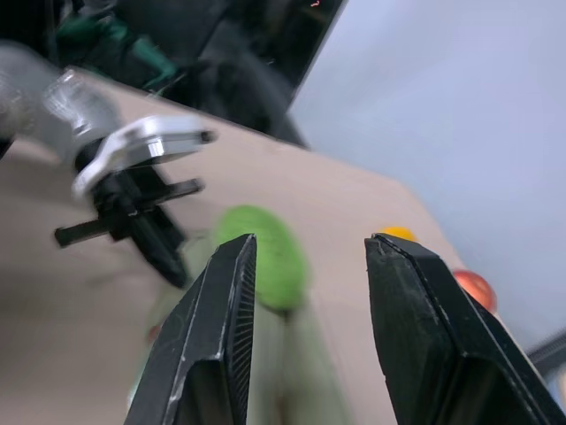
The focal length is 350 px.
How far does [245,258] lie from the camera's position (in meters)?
0.082

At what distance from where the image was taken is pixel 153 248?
0.272 meters

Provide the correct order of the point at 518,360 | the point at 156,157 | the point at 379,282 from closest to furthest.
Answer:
the point at 518,360
the point at 379,282
the point at 156,157

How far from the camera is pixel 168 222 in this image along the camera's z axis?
293 millimetres

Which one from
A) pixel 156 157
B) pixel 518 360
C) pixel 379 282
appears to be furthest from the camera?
pixel 156 157

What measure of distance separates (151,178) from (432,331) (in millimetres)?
268

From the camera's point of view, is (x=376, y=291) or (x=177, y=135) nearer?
(x=376, y=291)

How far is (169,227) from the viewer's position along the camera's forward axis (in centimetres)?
29.1

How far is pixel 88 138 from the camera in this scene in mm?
281

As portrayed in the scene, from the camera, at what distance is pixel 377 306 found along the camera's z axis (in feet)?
0.289

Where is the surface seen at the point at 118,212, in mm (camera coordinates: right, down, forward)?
(-124, 1, 271)

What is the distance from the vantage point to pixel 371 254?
0.304ft

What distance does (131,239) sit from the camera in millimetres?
278

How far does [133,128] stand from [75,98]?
89mm

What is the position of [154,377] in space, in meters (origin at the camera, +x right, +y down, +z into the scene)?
(-0.021, 0.027, 0.058)

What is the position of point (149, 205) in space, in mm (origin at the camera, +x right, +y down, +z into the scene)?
(-104, -5, 281)

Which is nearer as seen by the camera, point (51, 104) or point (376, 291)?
point (376, 291)

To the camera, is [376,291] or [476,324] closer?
[476,324]

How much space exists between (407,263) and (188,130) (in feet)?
0.712

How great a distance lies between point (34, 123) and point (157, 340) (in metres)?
0.286

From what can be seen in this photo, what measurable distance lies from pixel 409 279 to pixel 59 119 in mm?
295

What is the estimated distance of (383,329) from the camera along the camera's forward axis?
82 mm

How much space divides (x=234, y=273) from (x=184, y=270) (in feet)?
0.690
